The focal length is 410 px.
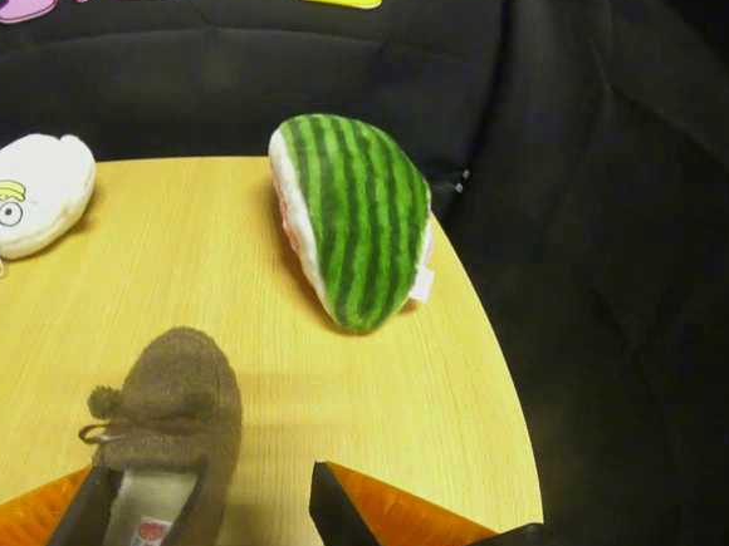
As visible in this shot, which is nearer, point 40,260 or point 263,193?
point 40,260

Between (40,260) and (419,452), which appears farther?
(40,260)

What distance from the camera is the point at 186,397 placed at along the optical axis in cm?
20.4

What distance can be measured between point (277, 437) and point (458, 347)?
7.43 inches

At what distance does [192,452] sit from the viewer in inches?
6.89

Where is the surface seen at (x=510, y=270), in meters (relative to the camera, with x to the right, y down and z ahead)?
(0.323, -0.013, 0.859)

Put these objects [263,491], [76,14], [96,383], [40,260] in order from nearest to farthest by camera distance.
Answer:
1. [263,491]
2. [96,383]
3. [40,260]
4. [76,14]

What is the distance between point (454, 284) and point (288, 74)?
510 millimetres

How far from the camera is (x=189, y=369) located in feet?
0.750

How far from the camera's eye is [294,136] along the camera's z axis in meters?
0.392

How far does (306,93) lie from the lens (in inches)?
27.12

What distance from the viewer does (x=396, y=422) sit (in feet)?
0.992

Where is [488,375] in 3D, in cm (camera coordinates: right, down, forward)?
(11.8, 9.9, 35.4)

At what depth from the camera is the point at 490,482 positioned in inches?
10.84

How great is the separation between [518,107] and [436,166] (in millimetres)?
256

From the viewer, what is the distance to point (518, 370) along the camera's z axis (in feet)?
2.765

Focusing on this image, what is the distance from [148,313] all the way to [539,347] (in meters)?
0.737

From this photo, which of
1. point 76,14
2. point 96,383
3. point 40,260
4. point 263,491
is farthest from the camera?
point 76,14

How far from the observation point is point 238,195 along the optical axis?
0.511 meters

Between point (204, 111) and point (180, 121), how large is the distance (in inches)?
1.91

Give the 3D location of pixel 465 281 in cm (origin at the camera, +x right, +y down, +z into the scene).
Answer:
(11.3, 0.9, 44.5)

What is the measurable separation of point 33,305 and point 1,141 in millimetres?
526
